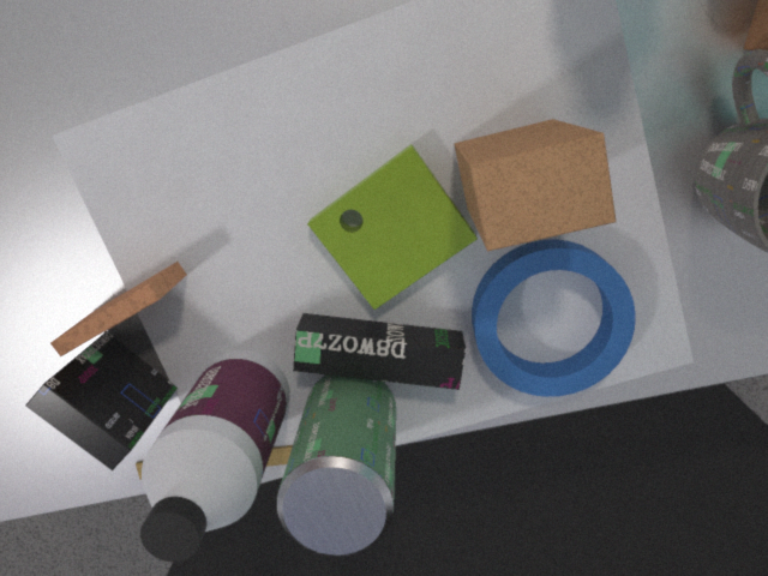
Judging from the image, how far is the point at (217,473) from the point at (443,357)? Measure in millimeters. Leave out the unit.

160

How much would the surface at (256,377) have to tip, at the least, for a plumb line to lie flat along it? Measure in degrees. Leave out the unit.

0

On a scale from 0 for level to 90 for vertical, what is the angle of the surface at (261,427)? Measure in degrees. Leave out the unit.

90

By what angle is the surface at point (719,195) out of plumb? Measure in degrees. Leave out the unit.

4

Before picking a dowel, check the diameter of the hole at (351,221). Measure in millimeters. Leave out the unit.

15

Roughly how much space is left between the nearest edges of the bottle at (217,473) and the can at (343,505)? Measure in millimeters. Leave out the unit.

13

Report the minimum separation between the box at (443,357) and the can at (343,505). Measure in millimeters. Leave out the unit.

6

